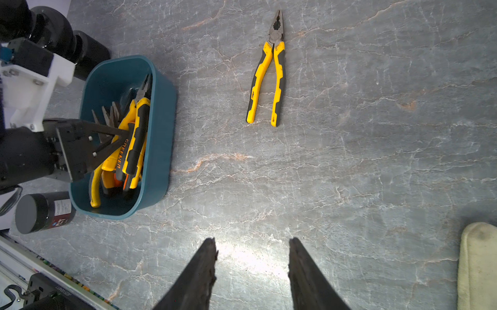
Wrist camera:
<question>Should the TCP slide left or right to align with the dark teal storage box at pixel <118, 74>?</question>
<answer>left</answer>
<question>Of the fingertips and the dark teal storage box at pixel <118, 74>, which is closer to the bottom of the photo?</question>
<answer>the fingertips</answer>
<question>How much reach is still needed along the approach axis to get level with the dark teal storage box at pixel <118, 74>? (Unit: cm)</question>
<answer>28.5</answer>
